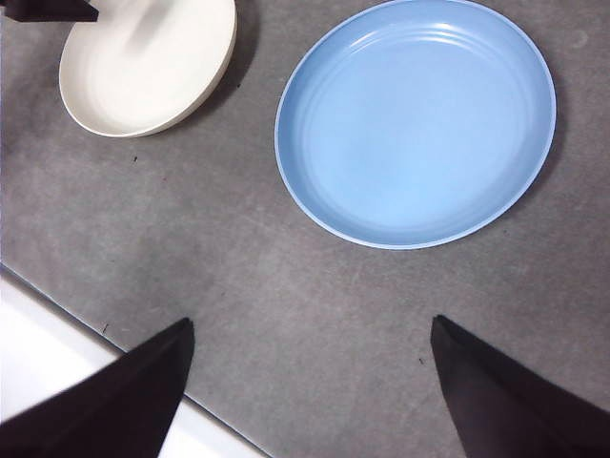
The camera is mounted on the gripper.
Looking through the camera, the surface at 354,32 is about 35.4 centimeters away.
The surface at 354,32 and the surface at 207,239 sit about 21.1 centimeters from each other.
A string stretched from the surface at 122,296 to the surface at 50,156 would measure 18.7 centimeters.
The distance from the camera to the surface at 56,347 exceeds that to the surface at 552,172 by 8.4 centimeters.
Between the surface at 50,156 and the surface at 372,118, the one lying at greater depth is the surface at 50,156.
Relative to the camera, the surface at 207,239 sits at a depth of 36.5 centimeters.
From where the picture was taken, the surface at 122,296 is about 37.6 centimeters away.
